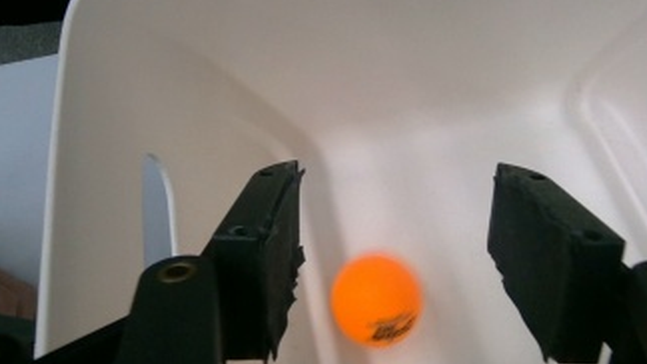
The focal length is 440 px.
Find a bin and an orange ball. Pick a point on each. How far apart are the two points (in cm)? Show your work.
Bin: at (402, 53), depth ≈ 20.5 cm
Orange ball: at (376, 297), depth ≈ 20.9 cm
Gap across the image ≈ 11.7 cm
Depth gap = 20.9 − 20.5 = 0.4 cm
Distance = √(gap across the image² + depth gap²) = √(11.7² + 0.4²) = 11.7 cm
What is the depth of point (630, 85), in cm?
23.9
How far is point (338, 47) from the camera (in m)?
0.190
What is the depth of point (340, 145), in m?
0.252
